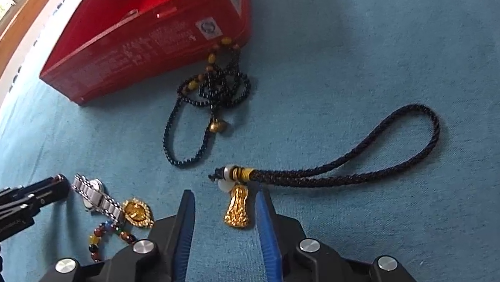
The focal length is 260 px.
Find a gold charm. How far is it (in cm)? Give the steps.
Location: (237, 213)
Edges: (236, 183), (236, 227)
Apparent size = 227 − 183 = 44 px
Actual size ≈ 2.6 cm
Depth = focal length × actual size ÷ apparent size = 260 × 2.6 ÷ 44 = 15.4 cm
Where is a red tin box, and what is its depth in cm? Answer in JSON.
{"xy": [128, 31], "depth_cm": 19.2}
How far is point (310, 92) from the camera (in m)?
0.162
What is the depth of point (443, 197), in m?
0.098
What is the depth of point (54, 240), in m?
0.223
